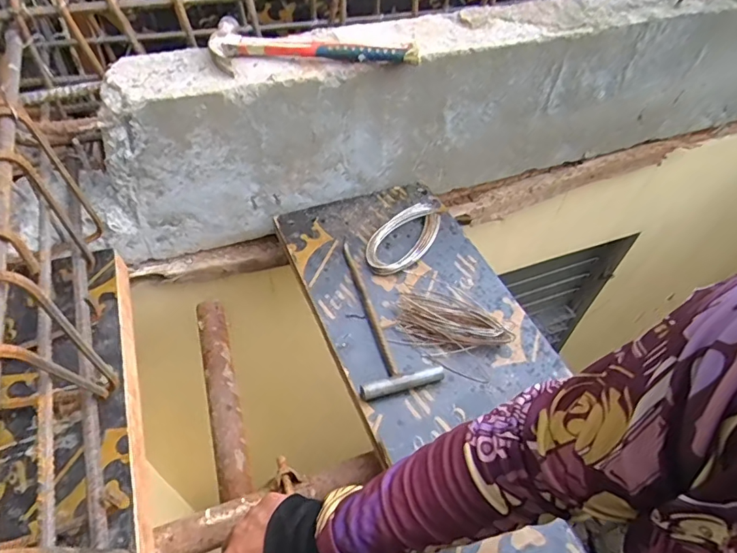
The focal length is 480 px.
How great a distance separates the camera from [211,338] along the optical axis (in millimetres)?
816

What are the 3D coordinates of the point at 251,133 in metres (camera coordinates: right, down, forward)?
(-0.183, -0.222, 0.753)

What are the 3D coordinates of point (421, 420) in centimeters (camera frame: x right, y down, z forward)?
(6.8, 18.6, 62.2)

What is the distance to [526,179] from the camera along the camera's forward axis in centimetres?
110.2

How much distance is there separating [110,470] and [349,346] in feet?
1.08

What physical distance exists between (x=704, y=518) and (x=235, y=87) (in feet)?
2.32

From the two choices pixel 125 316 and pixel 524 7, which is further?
pixel 524 7

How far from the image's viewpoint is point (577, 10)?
926 millimetres

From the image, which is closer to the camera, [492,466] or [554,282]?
[492,466]

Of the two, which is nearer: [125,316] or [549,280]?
[125,316]

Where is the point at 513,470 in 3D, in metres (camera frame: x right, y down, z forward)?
(0.107, 0.143, 0.355)

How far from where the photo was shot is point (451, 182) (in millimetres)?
1015

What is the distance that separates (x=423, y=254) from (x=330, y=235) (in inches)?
6.43

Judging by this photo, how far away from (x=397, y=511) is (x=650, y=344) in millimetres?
244

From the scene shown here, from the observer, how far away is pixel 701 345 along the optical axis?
0.21 m

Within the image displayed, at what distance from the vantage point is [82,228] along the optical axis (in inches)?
30.45

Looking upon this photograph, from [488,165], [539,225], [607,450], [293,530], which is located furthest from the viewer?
[539,225]

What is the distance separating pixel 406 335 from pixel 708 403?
20.16 inches

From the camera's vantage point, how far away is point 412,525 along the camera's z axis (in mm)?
397

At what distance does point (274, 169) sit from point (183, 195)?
15.2cm

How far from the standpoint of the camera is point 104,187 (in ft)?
2.62

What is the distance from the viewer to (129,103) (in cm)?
66.8

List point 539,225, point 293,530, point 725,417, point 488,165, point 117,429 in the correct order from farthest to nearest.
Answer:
point 539,225 → point 488,165 → point 117,429 → point 293,530 → point 725,417
